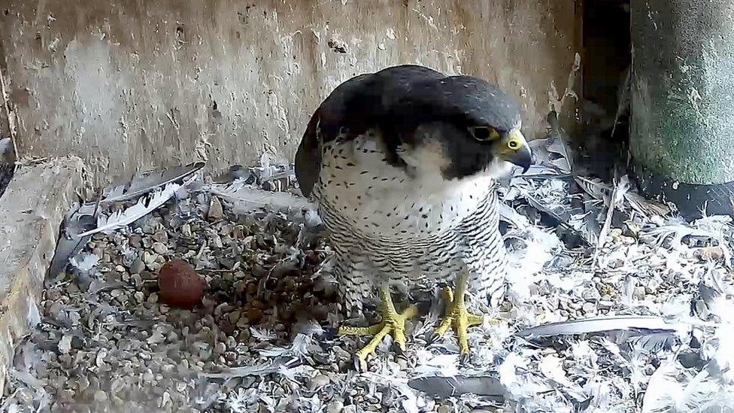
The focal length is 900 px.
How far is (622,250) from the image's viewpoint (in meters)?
2.37

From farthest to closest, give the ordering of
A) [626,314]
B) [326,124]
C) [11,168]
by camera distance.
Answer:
[11,168] → [626,314] → [326,124]

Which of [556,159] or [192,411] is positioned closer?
[192,411]

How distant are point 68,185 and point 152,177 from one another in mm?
248

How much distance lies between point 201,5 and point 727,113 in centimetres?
143

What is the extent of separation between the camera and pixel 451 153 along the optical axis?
5.23 ft

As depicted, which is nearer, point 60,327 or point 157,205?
point 60,327

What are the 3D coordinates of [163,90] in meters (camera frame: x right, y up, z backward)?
(-0.59, 0.34, -2.62)

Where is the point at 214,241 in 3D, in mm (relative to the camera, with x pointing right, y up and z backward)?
(-419, -95, -2488)

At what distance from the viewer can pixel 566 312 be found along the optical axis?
216 cm

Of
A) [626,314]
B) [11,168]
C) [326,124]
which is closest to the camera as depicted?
[326,124]

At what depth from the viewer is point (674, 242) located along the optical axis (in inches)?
93.6

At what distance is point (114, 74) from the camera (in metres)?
2.58

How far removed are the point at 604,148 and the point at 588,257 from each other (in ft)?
1.73

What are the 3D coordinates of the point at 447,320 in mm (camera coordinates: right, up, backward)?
(188, -267, -2123)

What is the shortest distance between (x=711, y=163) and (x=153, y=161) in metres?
1.59

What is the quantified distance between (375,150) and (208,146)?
116cm

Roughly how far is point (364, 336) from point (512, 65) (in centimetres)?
102

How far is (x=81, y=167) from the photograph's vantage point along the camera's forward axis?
266cm

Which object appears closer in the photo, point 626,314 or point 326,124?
point 326,124

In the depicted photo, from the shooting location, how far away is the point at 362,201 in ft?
5.81

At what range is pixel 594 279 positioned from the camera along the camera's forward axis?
228cm

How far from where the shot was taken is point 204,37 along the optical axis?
2557 millimetres
